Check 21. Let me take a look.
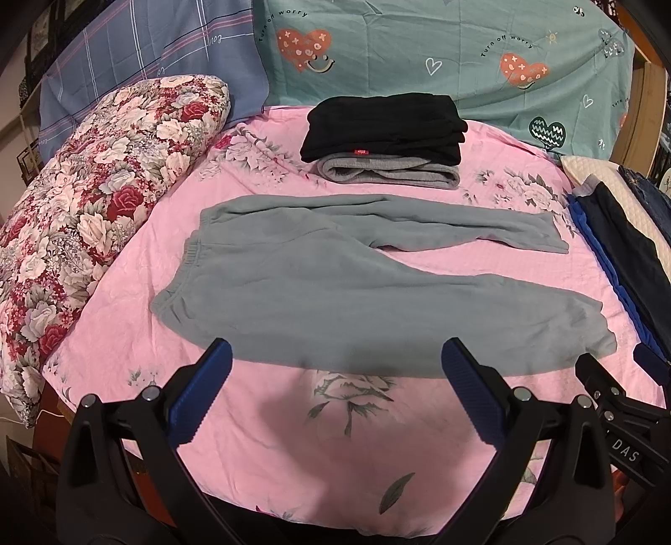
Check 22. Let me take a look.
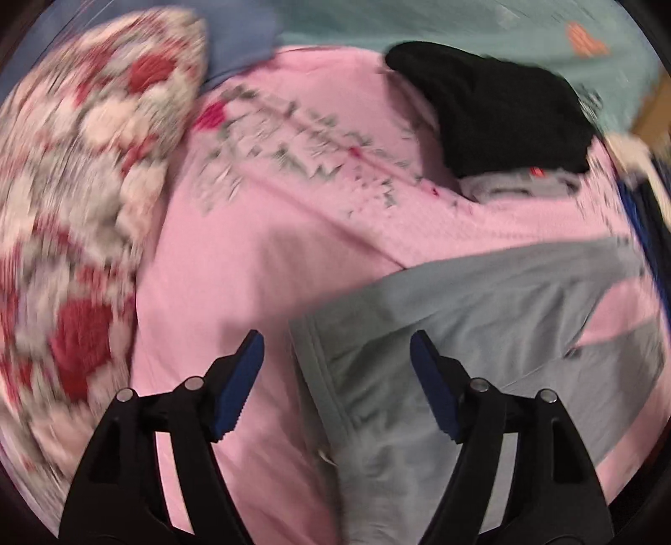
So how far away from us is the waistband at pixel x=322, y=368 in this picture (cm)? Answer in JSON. {"estimate_cm": 16.1}
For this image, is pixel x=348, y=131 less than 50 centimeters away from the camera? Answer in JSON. {"estimate": true}
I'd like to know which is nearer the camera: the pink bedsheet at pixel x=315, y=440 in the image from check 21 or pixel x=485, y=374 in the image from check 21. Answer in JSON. {"estimate": "pixel x=485, y=374 in the image from check 21"}
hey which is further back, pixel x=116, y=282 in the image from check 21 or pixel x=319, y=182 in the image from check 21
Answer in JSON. {"estimate": "pixel x=319, y=182 in the image from check 21"}
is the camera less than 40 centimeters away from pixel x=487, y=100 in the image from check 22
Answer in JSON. {"estimate": true}
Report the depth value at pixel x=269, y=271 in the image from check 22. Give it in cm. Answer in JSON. {"estimate_cm": 20.2}
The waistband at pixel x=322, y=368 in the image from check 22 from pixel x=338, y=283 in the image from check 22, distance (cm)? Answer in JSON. {"estimate_cm": 6.8}
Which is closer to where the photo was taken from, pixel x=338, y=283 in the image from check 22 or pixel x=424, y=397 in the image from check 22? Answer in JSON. {"estimate": "pixel x=424, y=397 in the image from check 22"}
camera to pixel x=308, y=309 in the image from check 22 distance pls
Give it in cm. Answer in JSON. {"estimate_cm": 19.2}
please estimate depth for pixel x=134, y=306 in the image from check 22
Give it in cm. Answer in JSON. {"estimate_cm": 17.1}
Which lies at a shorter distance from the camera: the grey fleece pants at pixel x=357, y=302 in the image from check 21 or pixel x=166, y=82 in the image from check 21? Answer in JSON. {"estimate": "grey fleece pants at pixel x=357, y=302 in the image from check 21"}
